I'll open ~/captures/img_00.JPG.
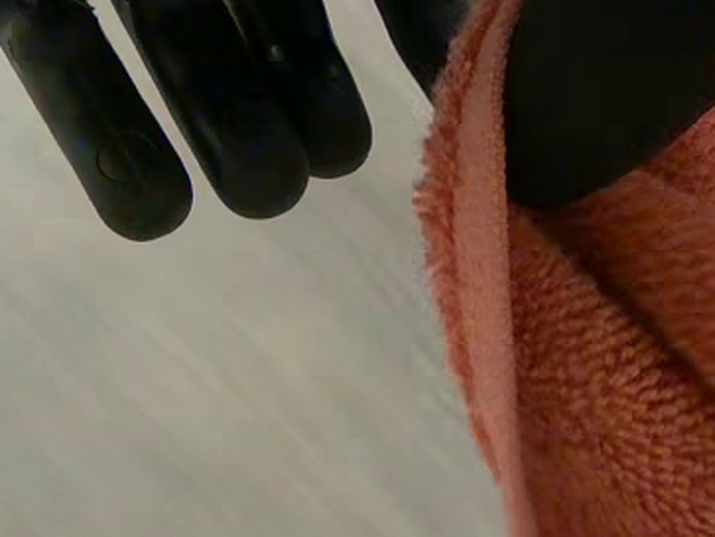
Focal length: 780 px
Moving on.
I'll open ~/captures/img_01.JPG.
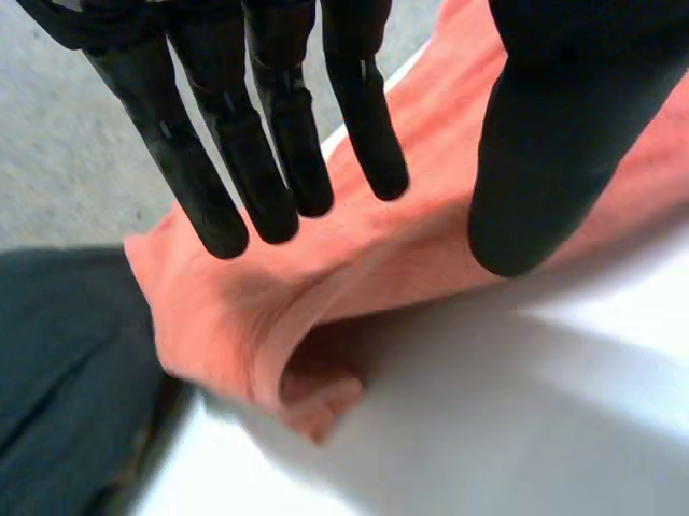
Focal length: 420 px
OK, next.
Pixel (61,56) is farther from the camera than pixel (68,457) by 29.0 cm.
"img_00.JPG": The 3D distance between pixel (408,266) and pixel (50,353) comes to 23.0 cm.
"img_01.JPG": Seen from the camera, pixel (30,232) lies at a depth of 50.4 cm.
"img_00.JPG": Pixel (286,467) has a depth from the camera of 47.6 cm.
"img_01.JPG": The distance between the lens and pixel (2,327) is 21.8 cm.
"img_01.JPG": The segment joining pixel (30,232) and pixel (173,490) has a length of 43.7 cm.
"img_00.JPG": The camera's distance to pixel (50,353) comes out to 46.5 cm.
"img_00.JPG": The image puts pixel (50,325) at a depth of 46.8 cm.
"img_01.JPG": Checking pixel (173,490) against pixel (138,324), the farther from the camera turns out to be pixel (138,324).
